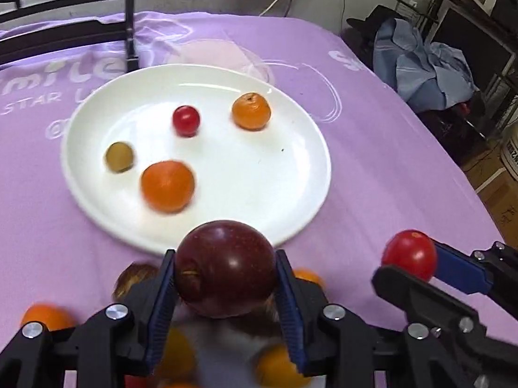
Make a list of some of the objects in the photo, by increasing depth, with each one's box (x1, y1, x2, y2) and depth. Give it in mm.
yellow fruit: [154, 327, 196, 380], 148 mm
yellow fruit: [105, 142, 134, 173], 238 mm
white plate: [61, 64, 331, 254], 278 mm
blue cloth: [373, 19, 477, 113], 771 mm

